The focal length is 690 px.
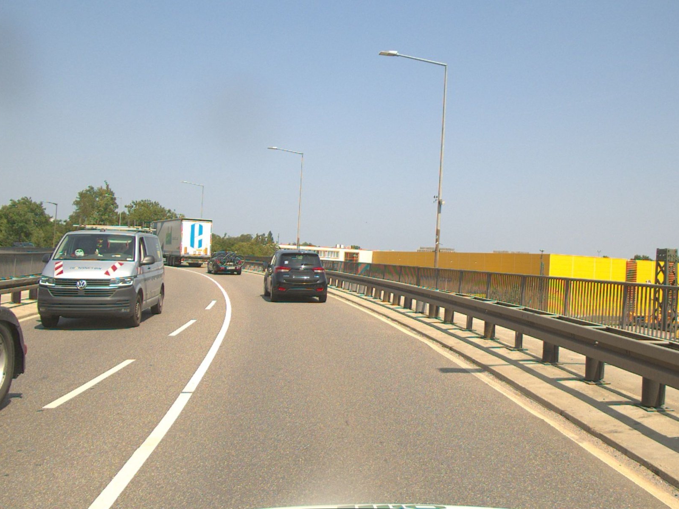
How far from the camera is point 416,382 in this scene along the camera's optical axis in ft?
26.5

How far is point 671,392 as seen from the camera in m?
6.97

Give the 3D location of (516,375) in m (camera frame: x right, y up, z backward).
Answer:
(2.10, -1.37, -8.08)

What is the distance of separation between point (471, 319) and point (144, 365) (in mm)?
6543

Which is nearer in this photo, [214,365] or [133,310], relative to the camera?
[214,365]

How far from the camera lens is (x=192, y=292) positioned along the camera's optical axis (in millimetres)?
25698

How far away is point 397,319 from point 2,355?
33.8 feet

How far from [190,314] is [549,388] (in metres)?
11.1

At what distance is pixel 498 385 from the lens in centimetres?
778

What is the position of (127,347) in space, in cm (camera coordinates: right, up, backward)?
(-329, -138, -1071)

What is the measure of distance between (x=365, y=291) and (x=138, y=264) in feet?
38.1

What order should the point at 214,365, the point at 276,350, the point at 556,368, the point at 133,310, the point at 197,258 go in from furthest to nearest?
the point at 197,258 > the point at 133,310 > the point at 276,350 > the point at 214,365 > the point at 556,368

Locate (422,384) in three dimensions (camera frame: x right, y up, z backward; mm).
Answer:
(957, -1428, -7886)

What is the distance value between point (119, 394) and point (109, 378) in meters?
0.90

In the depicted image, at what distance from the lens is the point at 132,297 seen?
46.1ft

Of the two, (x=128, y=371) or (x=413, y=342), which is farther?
(x=413, y=342)

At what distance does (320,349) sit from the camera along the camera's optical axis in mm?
10631

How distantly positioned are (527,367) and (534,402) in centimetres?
170

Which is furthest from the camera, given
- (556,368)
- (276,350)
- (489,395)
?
(276,350)

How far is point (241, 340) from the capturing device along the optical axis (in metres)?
11.7

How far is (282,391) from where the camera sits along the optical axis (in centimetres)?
739

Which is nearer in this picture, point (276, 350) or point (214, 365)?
point (214, 365)

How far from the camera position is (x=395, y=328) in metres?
14.1
